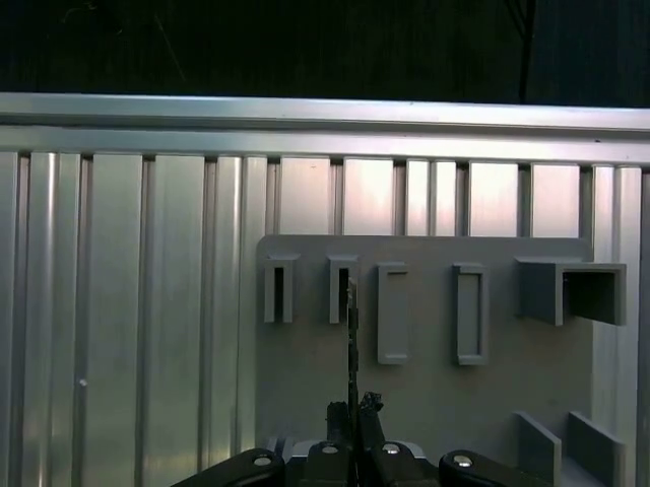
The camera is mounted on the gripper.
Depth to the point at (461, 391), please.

Approx. 0.244 m.

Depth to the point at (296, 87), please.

Approx. 1.022 m.

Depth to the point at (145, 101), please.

Approx. 0.249 m.

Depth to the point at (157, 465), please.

Approx. 0.250 m.

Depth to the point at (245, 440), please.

Approx. 0.250 m.

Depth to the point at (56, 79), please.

Approx. 1.022 m.

